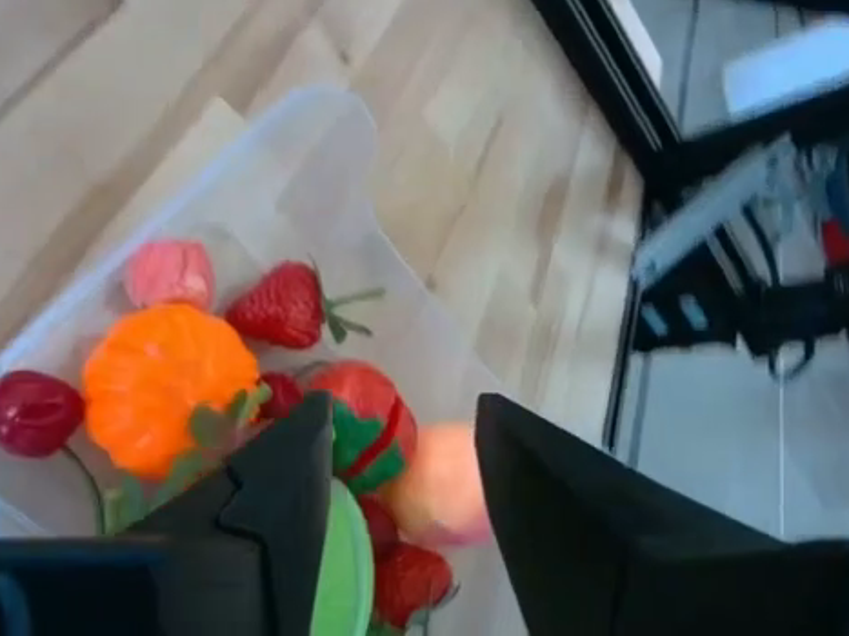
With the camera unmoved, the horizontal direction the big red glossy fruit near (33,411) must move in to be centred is right.
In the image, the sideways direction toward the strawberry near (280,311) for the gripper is left.
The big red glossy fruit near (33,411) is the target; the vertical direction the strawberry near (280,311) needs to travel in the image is down.
